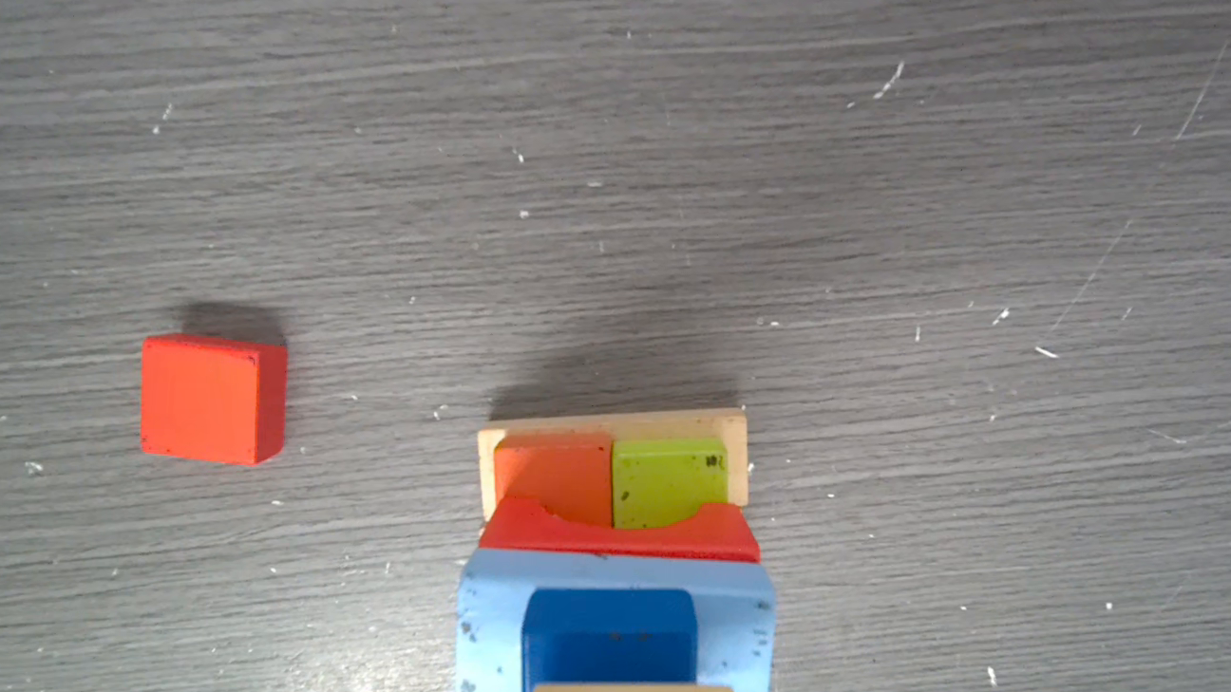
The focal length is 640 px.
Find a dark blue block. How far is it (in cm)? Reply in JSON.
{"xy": [626, 634], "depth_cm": 10.6}
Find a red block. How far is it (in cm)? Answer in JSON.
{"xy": [214, 385], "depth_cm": 16.9}
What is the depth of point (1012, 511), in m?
0.20
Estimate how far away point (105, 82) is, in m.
0.17
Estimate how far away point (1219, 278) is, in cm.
18.7
